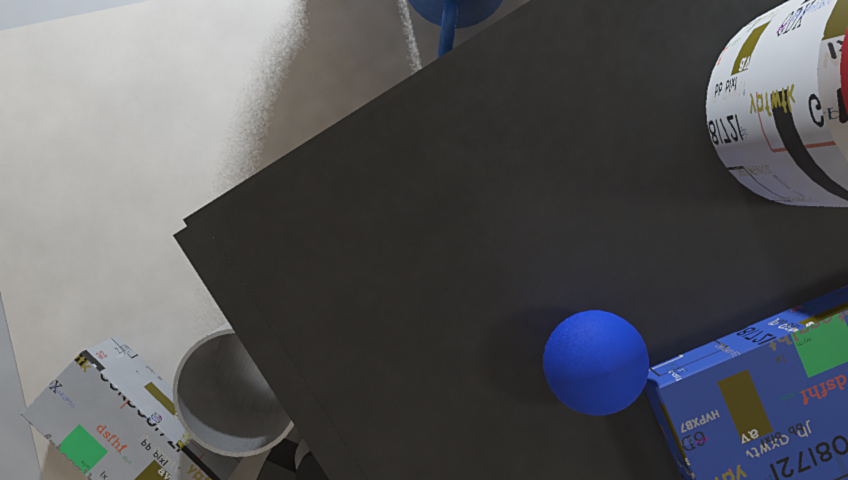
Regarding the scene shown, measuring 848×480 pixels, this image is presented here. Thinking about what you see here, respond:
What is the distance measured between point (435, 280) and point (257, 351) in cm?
8.4

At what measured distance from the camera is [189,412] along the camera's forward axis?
22.06 inches

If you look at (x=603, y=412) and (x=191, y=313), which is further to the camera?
(x=191, y=313)

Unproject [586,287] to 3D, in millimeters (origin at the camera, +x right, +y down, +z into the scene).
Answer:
(71, 21, 358)

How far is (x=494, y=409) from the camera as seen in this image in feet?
1.185

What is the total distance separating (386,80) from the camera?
0.637 metres

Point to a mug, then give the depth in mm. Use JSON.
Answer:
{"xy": [450, 8], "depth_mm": 551}

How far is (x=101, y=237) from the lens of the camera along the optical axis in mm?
644

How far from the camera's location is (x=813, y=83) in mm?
252

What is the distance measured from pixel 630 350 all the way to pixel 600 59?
0.411 ft

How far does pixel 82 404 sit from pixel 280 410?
0.146 metres

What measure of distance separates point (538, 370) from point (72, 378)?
1.225ft

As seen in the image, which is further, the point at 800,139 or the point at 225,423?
the point at 225,423

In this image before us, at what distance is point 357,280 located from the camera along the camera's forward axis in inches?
14.10

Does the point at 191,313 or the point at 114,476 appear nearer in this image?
the point at 114,476

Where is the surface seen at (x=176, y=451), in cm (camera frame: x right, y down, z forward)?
(-17.6, 15.0, 58.2)

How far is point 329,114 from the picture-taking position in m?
0.638

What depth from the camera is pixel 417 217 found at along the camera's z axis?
35.7 cm
